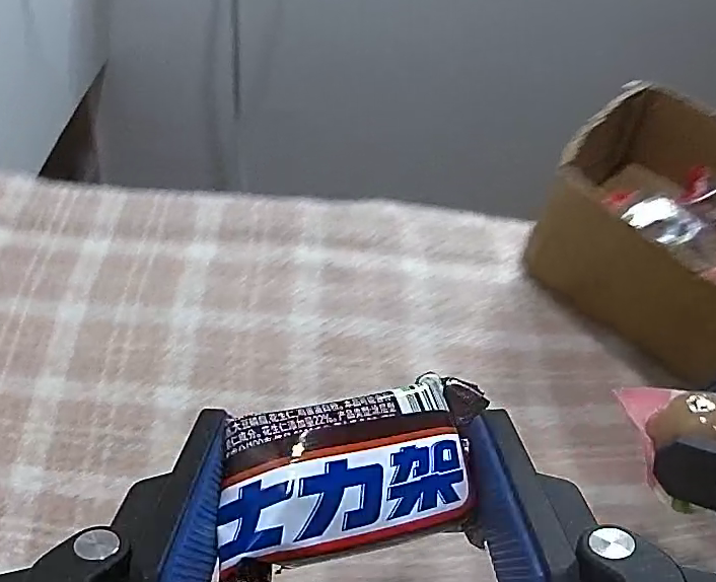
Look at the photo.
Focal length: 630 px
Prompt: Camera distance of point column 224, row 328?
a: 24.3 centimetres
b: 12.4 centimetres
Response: a: 24.3 centimetres

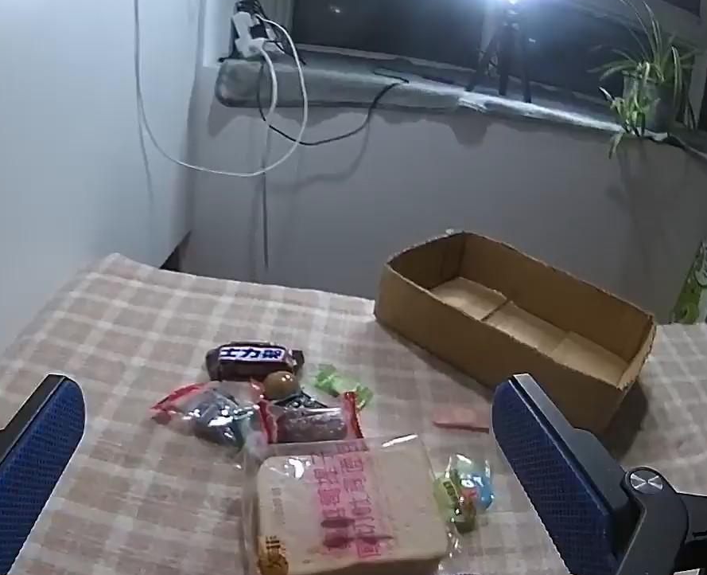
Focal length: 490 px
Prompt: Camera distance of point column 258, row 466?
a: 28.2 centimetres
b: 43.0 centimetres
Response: a: 28.2 centimetres

